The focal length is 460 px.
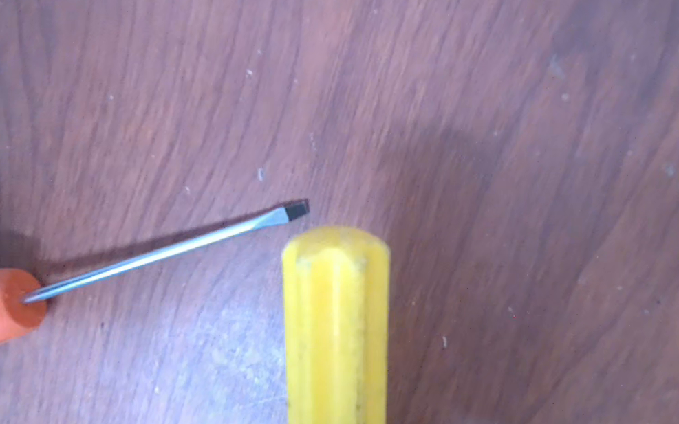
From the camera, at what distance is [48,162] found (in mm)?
118

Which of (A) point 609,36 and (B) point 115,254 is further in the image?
(B) point 115,254

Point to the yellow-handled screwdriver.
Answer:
[333,357]

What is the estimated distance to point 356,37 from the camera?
0.10 m

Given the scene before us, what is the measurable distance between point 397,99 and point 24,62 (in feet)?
0.30

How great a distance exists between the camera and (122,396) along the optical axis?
0.399 feet

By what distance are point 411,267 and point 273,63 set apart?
0.175ft

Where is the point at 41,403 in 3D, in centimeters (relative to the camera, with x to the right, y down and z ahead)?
(-8.3, 5.0, 12.6)

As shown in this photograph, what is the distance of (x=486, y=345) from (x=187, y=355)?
0.07 metres

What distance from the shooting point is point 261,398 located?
0.379ft

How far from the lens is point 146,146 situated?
11.4 cm

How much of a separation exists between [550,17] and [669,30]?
2.3 centimetres

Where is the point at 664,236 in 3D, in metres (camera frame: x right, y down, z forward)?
(0.069, 0.005, 0.098)

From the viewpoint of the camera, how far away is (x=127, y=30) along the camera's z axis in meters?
0.11

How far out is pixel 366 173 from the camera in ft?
0.35

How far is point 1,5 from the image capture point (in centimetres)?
11.6

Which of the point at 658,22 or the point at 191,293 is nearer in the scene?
the point at 658,22
